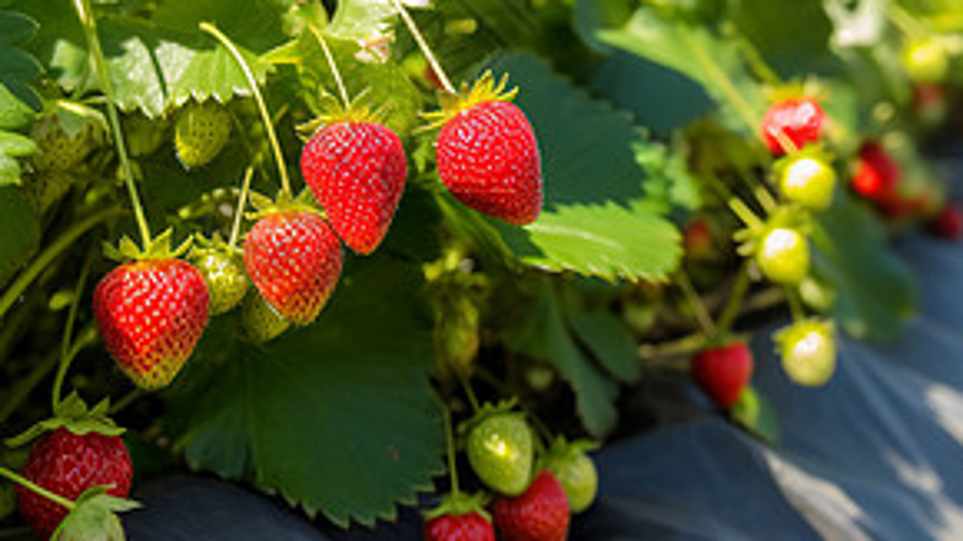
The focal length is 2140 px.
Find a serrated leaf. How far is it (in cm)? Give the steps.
Location: (327, 403)
Edges: (190, 463), (430, 356)
Apparent size = sqrt((430 - 190)^2 + (463 - 356)^2) = 263 px
True size ≈ 7.1 cm
Depth = focal length * true size / apparent size = 2140 * 7.1 / 263 = 57.8 cm
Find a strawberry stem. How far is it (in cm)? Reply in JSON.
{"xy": [107, 91], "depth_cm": 50.5}
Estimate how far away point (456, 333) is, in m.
0.637
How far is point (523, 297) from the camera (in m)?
0.689
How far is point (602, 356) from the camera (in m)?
0.705
